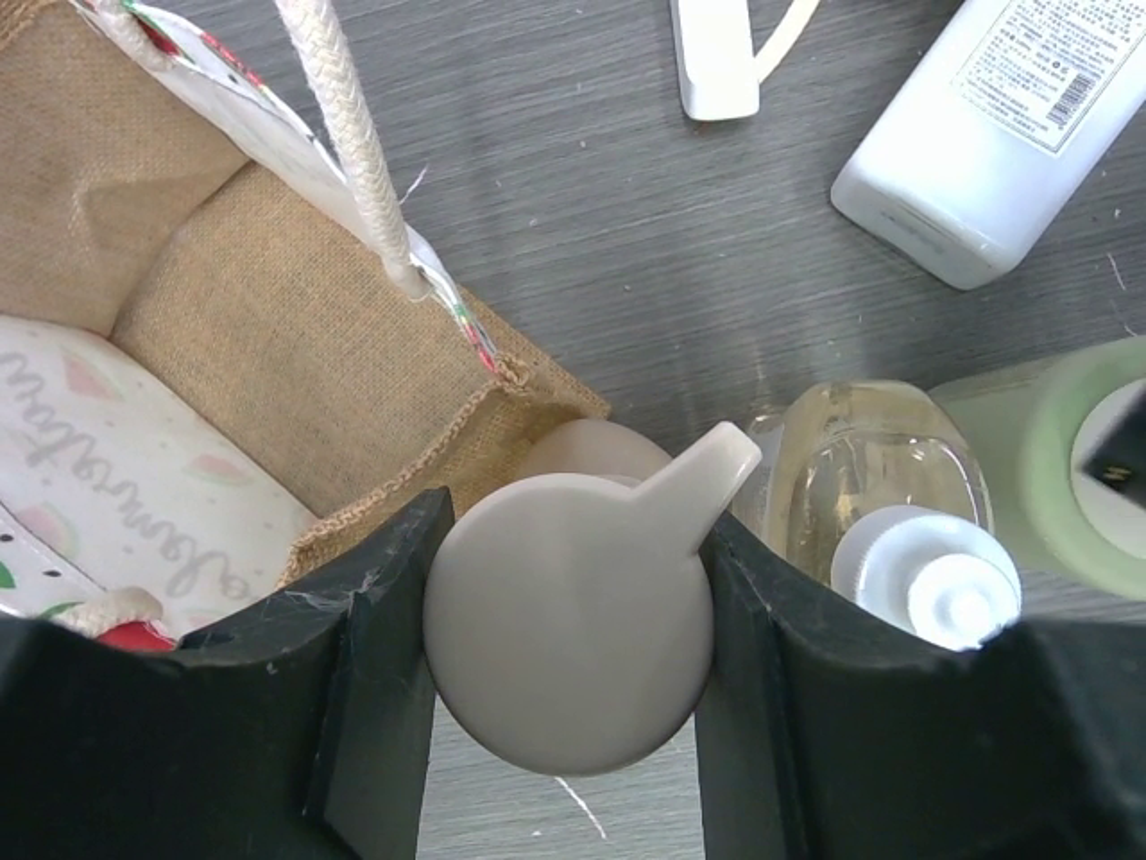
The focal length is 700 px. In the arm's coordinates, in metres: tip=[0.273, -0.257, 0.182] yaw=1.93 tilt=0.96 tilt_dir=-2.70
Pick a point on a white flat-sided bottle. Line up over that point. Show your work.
White flat-sided bottle: at (1028, 88)
Going straight down, the gripper lands at: (562, 513)
Error right in the picture ≈ 0.158 m
Error up in the picture ≈ 0.153 m
Picture right, in the arm's axes = (cos(yaw), sin(yaw)) = (cos(1.93), sin(1.93)) = (-0.352, 0.936)
Picture up, in the arm's axes = (-sin(yaw), cos(yaw)) = (-0.936, -0.352)
Move = error right × picture right + error up × picture up = 0.158 × (-0.352, 0.936) + 0.153 × (-0.936, -0.352) = (-0.199, 0.094) m
New position = tip + move = (0.273, -0.257) + (-0.199, 0.094) = (0.074, -0.163) m
Length of the move = √((-0.199)² + 0.094²) = 0.220 m
Lined up to begin with (within 0.02 m)? 0.220 ≥ 0.02, so no
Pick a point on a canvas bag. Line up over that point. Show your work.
Canvas bag: at (149, 237)
Going straight down, the gripper lands at: (562, 513)
Error right in the picture ≈ -0.221 m
Error up in the picture ≈ 0.123 m
Picture right, in the arm's axes = (cos(yaw), sin(yaw)) = (cos(1.93), sin(1.93)) = (-0.352, 0.936)
Picture up, in the arm's axes = (-sin(yaw), cos(yaw)) = (-0.936, -0.352)
Move = error right × picture right + error up × picture up = -0.221 × (-0.352, 0.936) + 0.123 × (-0.936, -0.352) = (-0.037, -0.250) m
New position = tip + move = (0.273, -0.257) + (-0.037, -0.250) = (0.236, -0.507) m
Length of the move = √((-0.037)² + (-0.250)²) = 0.253 m
Lined up to begin with (within 0.02 m)? 0.253 ≥ 0.02, so no
